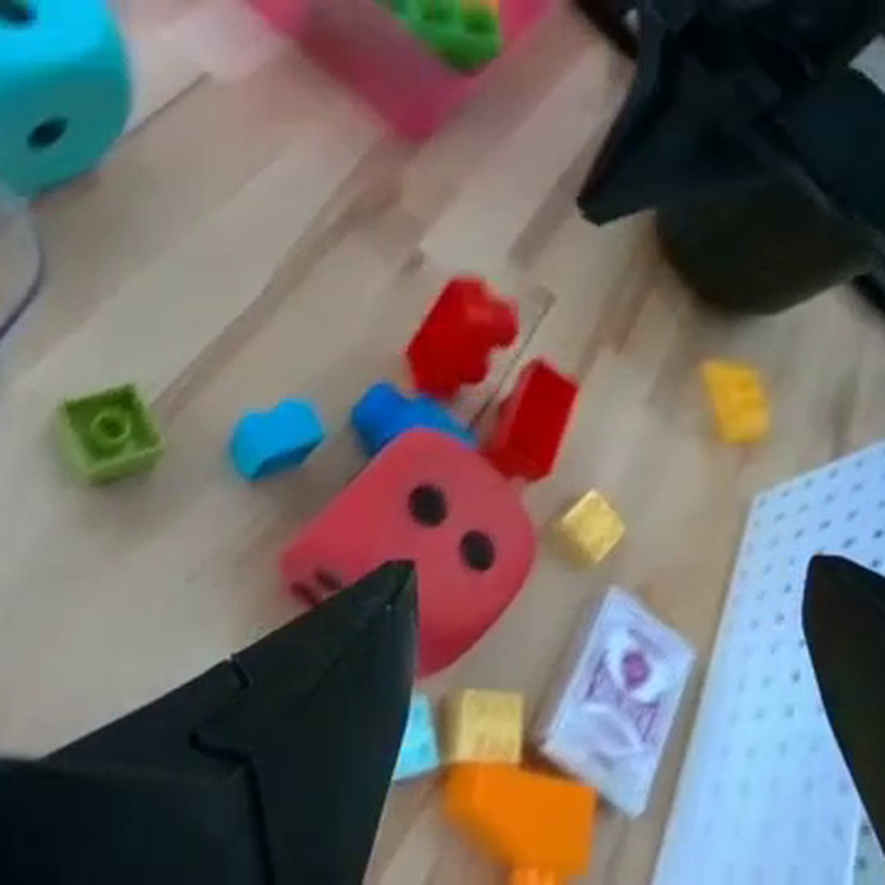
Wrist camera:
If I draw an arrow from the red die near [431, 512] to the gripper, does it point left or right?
right

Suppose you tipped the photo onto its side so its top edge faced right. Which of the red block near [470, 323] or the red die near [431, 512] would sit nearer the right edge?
the red block

